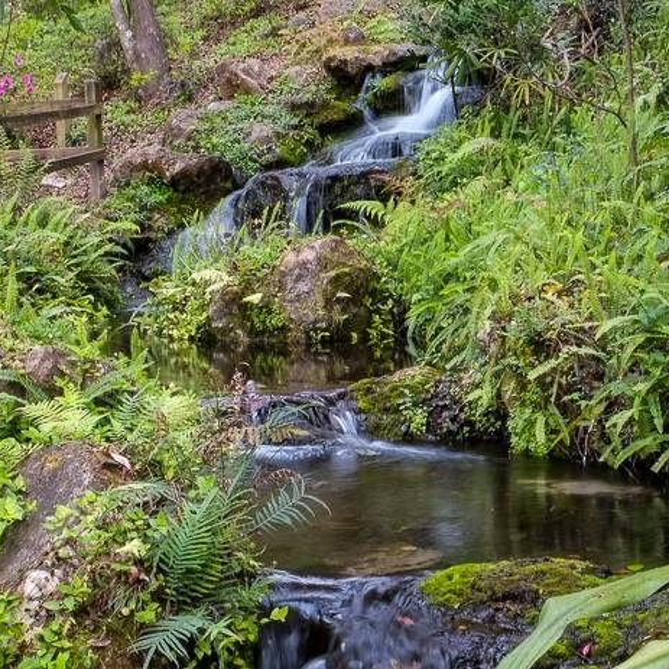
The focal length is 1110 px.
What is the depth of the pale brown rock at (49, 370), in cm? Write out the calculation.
Edge pixels: (22, 365), (77, 365)
Physical size ≈ 29.7 cm
Size in the image = 77 - 22 = 55 px
Distance = focal length * physical size / size in the image = 1110 * 29.7 / 55 = 599.4 cm
